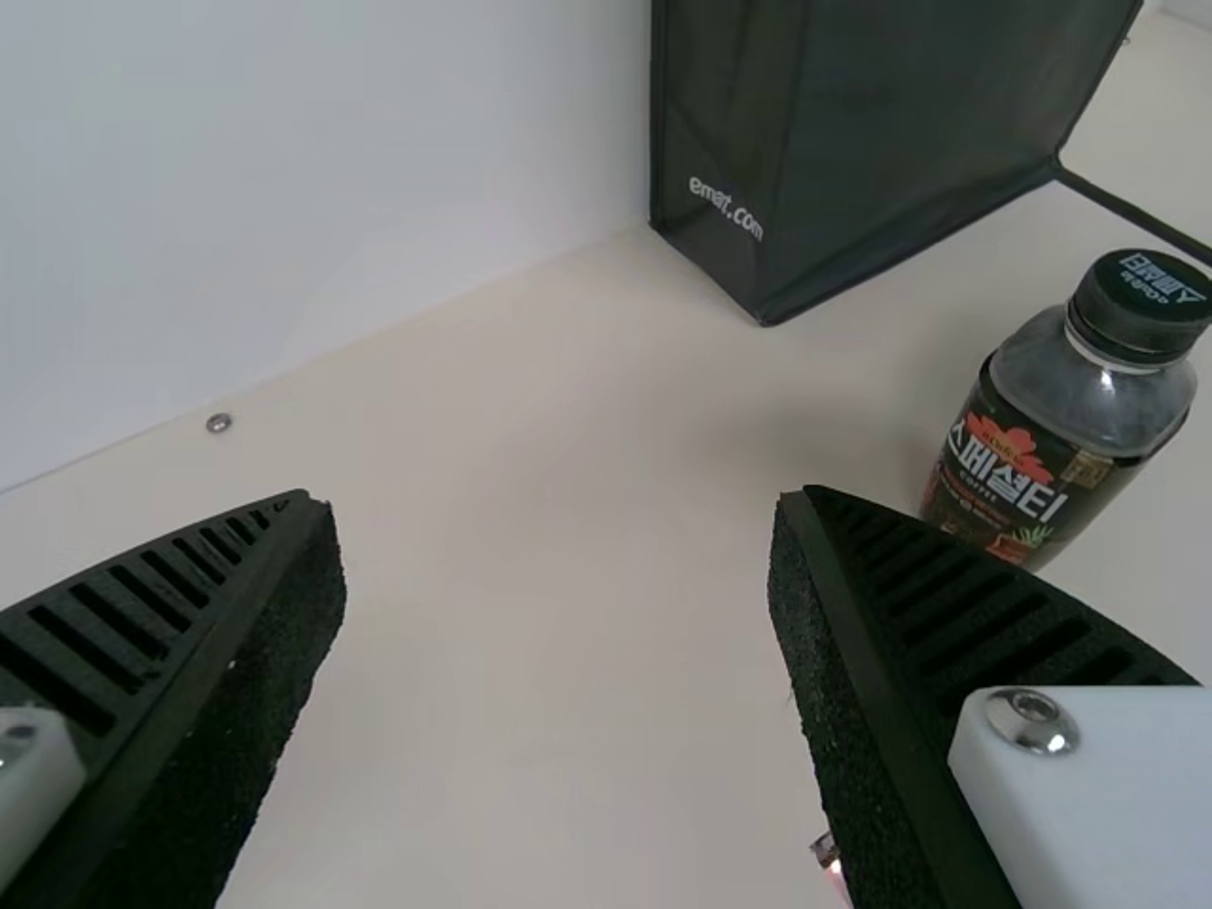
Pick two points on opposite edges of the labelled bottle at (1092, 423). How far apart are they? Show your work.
True span ≈ 6.6 cm
Edge pixels: (1007, 339), (1139, 470)
Span in the image = sqrt((1139 - 1007)^2 + (470 - 339)^2) = 186 px
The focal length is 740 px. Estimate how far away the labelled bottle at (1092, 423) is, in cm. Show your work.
Distance = focal length * true span / span in the image = 740 * 6.6 / 186 = 26.3 cm
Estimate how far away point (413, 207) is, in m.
0.432
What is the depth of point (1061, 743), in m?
0.064
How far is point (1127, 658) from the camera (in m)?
0.079
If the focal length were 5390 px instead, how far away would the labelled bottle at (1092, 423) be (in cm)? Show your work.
Distance = focal length * true span / span in the image = 5390 * 6.6 / 186 = 191.3 cm
